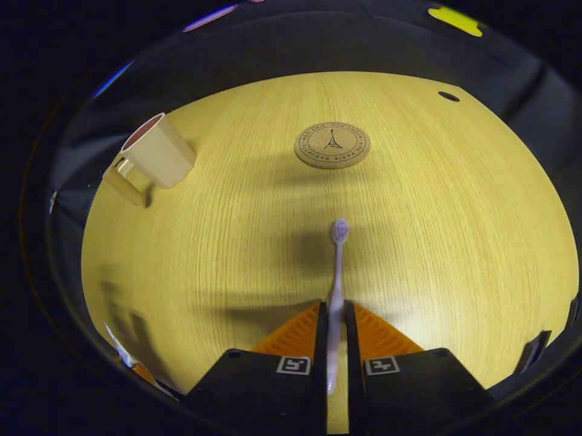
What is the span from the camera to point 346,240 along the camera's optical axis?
15.8cm

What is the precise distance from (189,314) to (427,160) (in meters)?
0.326

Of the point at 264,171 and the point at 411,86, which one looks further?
the point at 411,86

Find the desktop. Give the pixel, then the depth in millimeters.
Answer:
[457,212], 144 millimeters

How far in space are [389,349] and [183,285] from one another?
7.69 inches

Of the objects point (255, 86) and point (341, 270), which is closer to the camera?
point (341, 270)

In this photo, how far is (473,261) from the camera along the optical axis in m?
0.119

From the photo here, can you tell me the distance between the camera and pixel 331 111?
0.245m

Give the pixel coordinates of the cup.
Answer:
(156, 158)

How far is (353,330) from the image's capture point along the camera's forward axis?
0.096 m

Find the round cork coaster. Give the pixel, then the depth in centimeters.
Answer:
(332, 145), 20.8 centimeters

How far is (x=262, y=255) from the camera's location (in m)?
0.169

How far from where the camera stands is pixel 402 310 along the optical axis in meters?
0.122

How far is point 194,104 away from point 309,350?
23.21 inches

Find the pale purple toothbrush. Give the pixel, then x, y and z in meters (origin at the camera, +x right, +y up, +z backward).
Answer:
(337, 266), at (0.036, -0.045, -0.149)

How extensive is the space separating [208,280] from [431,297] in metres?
0.205

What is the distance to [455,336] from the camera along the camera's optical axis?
9.4 centimetres

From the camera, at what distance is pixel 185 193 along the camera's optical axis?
0.227 m

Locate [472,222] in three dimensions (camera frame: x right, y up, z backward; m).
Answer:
(0.183, -0.004, -0.134)

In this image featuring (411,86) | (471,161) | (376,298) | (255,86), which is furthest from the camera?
(255,86)

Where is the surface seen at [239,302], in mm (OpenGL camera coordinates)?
(-49, -83, -155)
